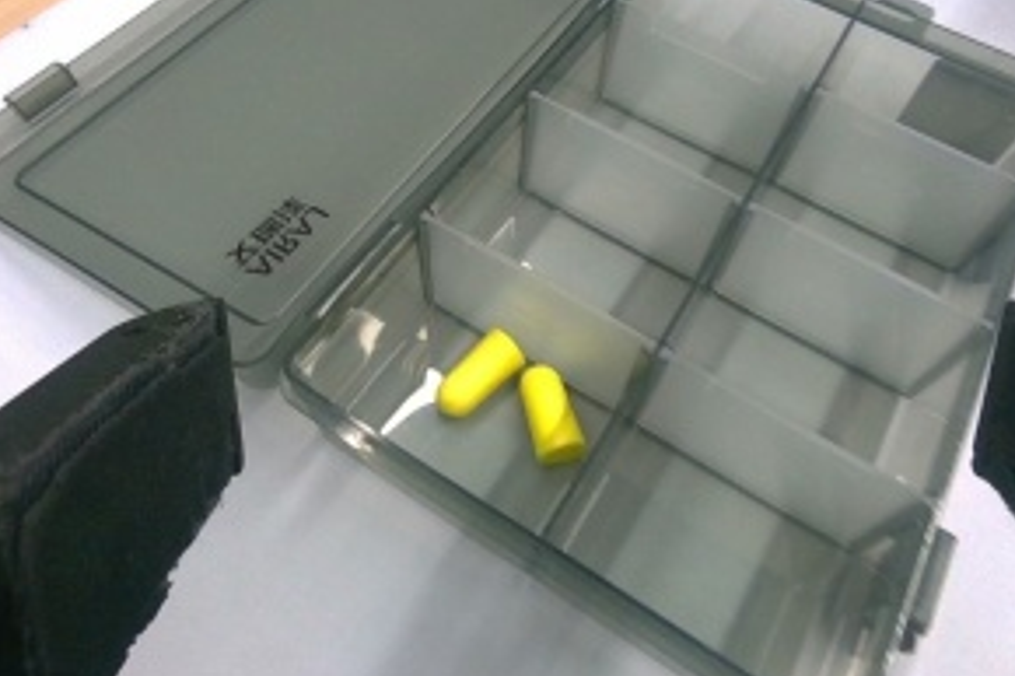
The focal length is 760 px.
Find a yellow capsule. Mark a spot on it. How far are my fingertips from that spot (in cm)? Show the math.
Where the fingertips would meet: at (603, 327), depth ≈ 11.4 cm
Yellow capsule: at (495, 359), depth ≈ 19.5 cm
Forward = object depth - fingertip depth = 19.5 - 11.4 = 8.1 cm
Right of the fingertips ≈ -2.1 cm
Down from the fingertips ≈ 1.3 cm
Distance = sqrt(forward^2 + right^2 + down^2) = sqrt(8.1^2 + (-2.1)^2 + 1.3^2) = 8.5 cm
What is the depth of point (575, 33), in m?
0.22
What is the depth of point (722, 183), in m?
0.24
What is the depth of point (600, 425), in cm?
19.6
